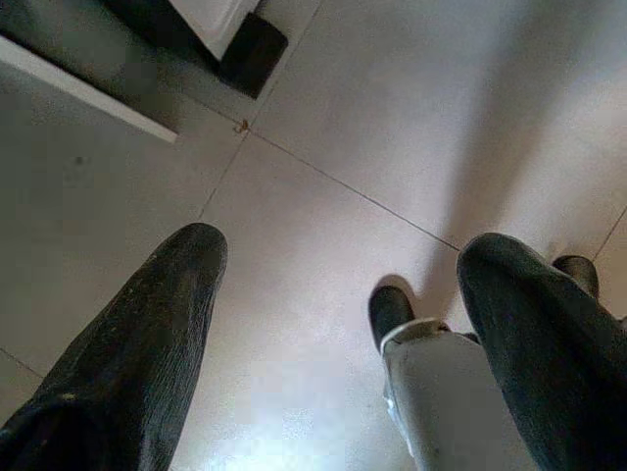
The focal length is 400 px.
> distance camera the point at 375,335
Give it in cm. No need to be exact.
62cm.
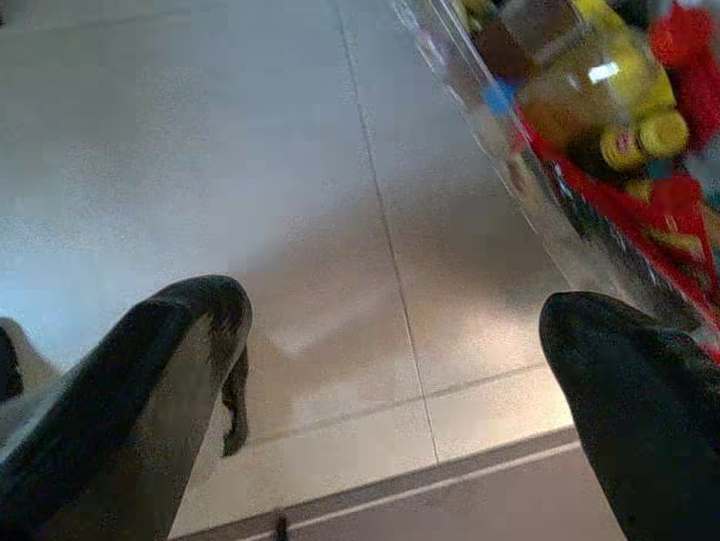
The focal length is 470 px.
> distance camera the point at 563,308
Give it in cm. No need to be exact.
9cm.
